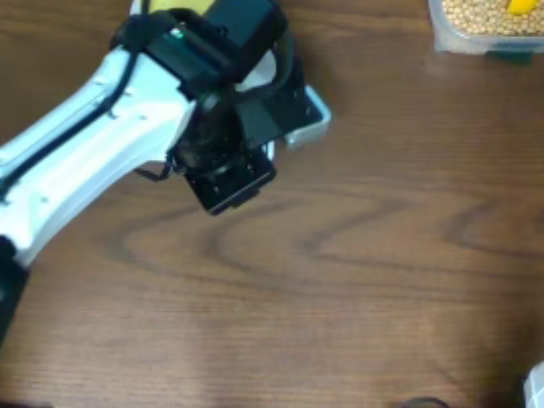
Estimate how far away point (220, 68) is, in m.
0.60
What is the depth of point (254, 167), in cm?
73.9
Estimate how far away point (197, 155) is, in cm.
71.4
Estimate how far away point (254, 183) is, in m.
0.73
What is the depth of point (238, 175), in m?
0.74
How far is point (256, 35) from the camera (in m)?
0.69
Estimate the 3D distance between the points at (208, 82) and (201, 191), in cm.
18.1
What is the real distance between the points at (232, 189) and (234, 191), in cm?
0.3
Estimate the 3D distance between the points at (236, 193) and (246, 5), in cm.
15.7
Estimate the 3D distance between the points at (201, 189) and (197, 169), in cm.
2.0
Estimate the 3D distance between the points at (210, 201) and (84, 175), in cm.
24.9
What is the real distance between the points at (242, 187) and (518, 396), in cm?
26.4
